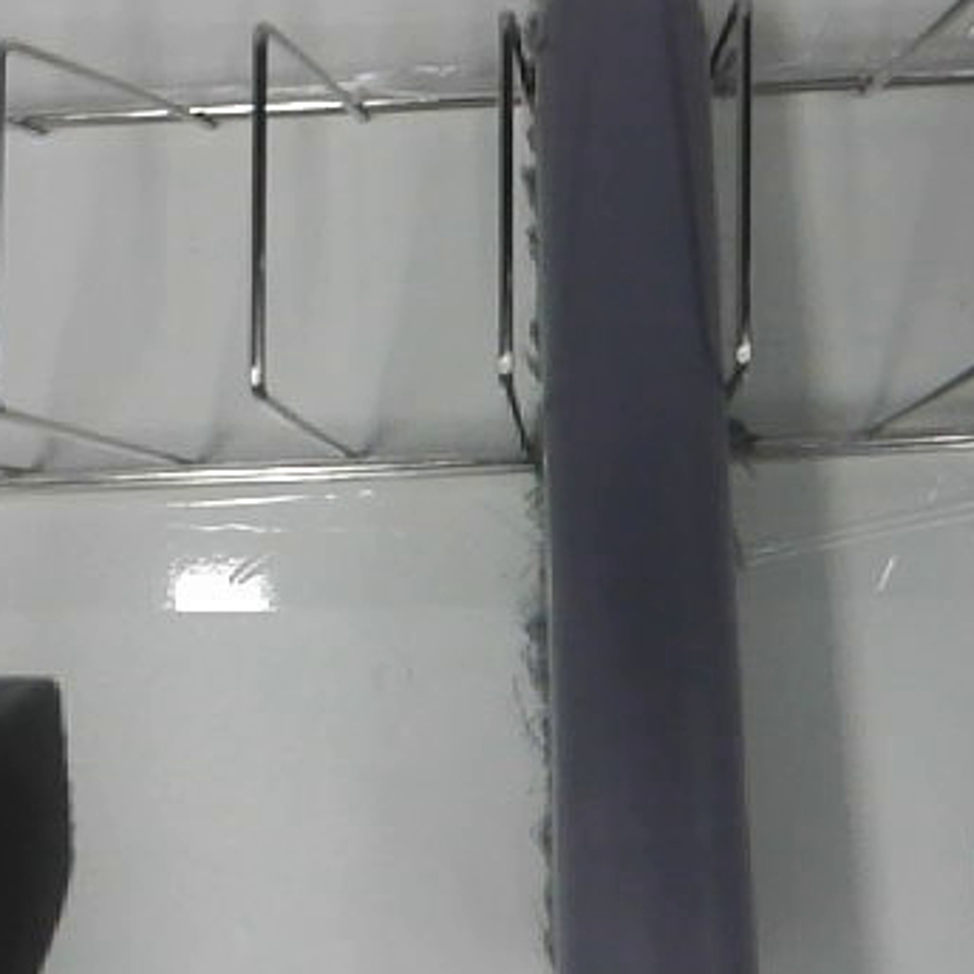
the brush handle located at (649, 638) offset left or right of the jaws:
Right: 0.021 meters
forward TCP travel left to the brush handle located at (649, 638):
0.094 meters
